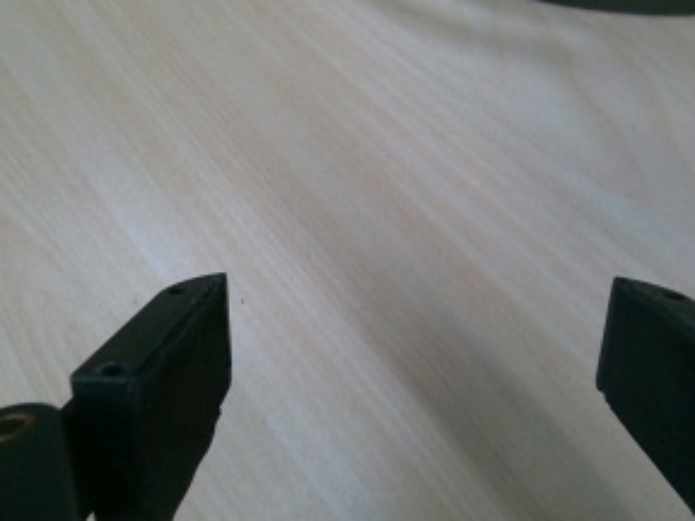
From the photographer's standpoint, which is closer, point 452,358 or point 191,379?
point 191,379

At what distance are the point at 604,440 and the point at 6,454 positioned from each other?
143 millimetres

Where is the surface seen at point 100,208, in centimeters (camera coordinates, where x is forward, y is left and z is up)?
(19.0, 8.8, 1.9)

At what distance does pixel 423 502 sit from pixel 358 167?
105 mm

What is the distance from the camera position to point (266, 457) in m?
0.163

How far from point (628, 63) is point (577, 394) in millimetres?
103

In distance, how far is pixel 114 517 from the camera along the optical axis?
2.71 inches

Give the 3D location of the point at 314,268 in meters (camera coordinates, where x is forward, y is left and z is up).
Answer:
(0.170, 0.010, -0.003)

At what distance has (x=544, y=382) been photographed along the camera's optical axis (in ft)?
0.495

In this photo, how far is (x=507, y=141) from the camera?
0.541 feet

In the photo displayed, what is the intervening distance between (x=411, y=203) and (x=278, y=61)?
71 millimetres

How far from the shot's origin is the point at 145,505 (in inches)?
2.69

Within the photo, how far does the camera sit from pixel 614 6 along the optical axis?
0.534 ft

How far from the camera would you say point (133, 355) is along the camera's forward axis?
71 millimetres

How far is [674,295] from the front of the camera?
0.283 feet

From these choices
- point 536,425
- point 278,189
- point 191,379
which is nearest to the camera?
point 191,379

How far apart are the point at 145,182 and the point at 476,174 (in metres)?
0.115

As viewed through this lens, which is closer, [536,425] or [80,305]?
[536,425]

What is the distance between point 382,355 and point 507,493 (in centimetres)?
5.3

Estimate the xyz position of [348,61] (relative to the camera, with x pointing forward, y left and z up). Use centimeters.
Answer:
(18.1, -0.1, 6.8)

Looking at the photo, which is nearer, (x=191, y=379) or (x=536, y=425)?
(x=191, y=379)

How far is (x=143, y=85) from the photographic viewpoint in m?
0.196

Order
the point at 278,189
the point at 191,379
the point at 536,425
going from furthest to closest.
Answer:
the point at 278,189 → the point at 536,425 → the point at 191,379
